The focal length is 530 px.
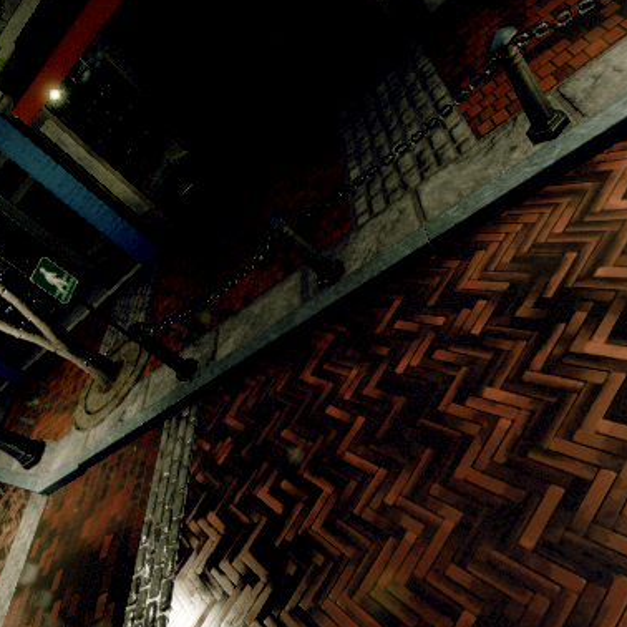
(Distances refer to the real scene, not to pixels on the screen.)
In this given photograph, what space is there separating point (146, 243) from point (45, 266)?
4.74 meters

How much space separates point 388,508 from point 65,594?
3.88m

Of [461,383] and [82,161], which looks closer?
[461,383]

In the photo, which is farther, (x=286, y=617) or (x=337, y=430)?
(x=337, y=430)

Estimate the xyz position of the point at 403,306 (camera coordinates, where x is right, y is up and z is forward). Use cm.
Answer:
(70, 3, 446)

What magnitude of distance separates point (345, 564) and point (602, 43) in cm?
440

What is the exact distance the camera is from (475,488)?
3046 mm

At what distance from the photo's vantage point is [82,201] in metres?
8.85

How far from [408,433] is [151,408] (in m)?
3.46

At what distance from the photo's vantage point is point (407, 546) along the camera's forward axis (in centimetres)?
305

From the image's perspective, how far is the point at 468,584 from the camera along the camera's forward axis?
2714 millimetres

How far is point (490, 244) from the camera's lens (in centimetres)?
427

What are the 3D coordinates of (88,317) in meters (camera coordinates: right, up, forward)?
(-4.59, -0.11, 10.36)

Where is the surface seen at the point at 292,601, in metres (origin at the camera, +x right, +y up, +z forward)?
(-0.14, -1.89, 3.27)

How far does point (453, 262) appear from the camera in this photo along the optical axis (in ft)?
14.4

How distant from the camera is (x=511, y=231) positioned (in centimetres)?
422

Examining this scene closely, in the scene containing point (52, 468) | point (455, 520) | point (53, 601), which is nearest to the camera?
point (455, 520)

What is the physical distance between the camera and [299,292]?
212 inches

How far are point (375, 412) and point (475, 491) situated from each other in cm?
102

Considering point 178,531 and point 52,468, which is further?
point 52,468

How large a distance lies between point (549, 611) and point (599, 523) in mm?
469

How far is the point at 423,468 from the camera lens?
3.34 m

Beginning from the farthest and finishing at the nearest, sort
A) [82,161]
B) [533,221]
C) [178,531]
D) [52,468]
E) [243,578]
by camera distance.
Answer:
[82,161] > [52,468] > [178,531] > [533,221] > [243,578]
